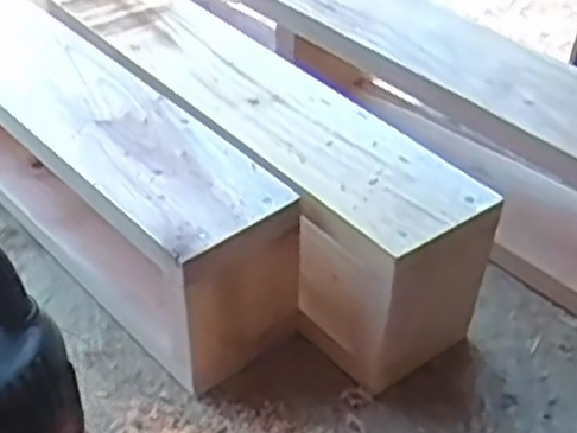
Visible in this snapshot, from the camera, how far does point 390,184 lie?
2.186 ft

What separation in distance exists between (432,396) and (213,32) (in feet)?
1.26

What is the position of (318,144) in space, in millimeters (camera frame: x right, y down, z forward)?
(23, -56, 697)

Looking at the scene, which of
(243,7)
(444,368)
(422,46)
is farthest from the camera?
(243,7)

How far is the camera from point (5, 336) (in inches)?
12.71

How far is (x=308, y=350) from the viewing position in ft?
2.43

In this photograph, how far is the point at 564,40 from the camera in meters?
1.12

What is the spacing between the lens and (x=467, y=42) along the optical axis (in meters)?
0.82

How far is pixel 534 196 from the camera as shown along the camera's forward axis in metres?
0.81

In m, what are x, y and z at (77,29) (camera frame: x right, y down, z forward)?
(-0.195, -0.174, 0.825)

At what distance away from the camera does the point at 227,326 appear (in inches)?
26.49

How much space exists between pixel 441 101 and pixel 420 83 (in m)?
0.02

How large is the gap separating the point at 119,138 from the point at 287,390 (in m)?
0.24

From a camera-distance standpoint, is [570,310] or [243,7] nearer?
[570,310]

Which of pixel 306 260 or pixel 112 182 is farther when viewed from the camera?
pixel 306 260

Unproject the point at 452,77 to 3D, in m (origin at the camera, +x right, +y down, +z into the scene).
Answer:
(0.141, -0.119, 0.774)

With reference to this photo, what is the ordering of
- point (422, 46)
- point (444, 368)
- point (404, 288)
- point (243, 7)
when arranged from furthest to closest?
point (243, 7) → point (422, 46) → point (444, 368) → point (404, 288)

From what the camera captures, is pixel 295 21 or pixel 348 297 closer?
pixel 348 297

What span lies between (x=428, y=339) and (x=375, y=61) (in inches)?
10.31

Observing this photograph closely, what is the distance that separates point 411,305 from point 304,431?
127 mm

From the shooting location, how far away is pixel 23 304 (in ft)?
1.10

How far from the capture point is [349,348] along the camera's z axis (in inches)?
27.55

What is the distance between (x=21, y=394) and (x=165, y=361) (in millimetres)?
401
